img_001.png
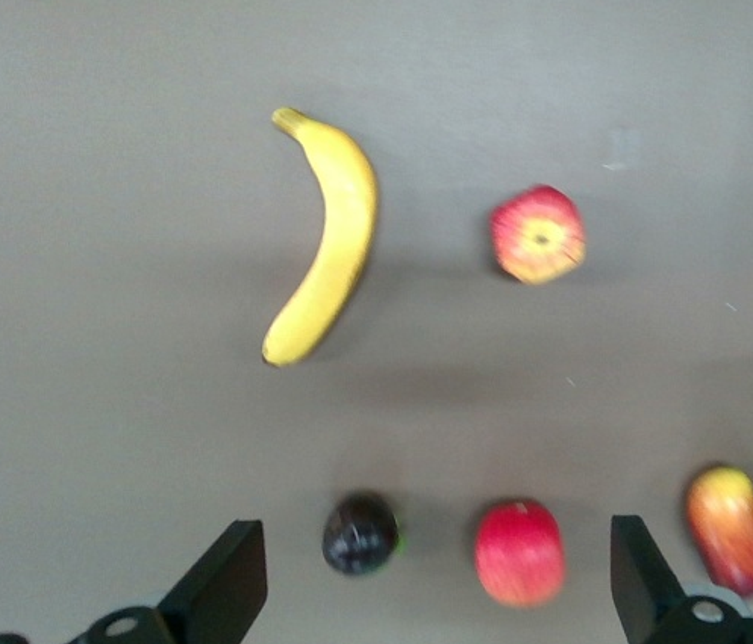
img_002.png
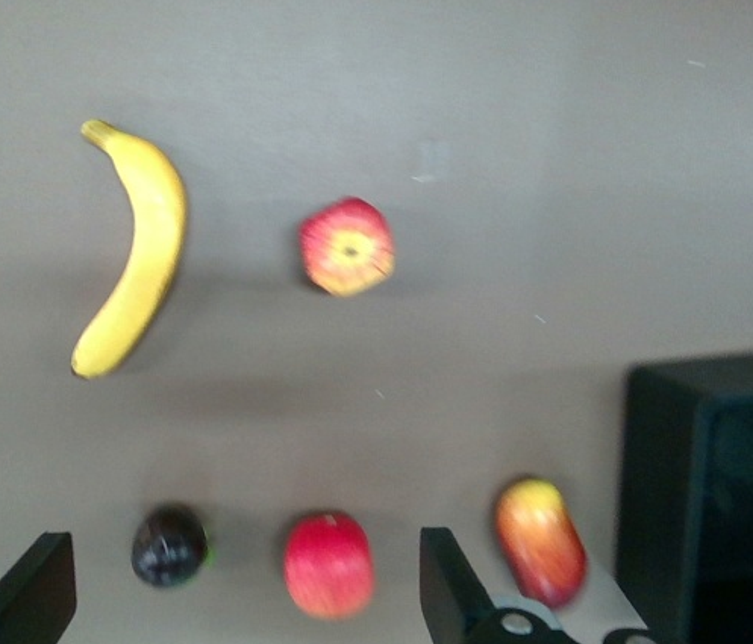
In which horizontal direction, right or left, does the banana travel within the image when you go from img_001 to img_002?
left
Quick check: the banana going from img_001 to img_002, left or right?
left
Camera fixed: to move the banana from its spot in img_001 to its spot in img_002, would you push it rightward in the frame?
no
